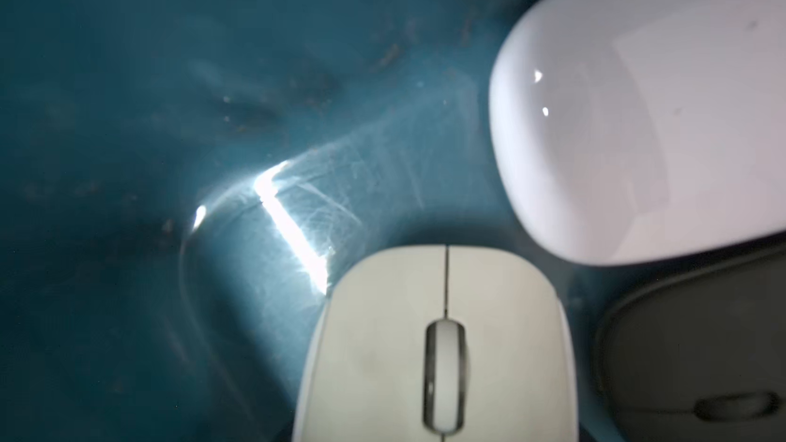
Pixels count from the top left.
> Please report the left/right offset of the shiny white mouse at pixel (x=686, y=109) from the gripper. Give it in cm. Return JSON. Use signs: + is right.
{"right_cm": 5.5}
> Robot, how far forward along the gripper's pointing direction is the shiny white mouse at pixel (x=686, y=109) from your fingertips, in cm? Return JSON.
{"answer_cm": 1.2}
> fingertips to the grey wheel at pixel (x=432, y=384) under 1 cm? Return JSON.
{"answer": false}
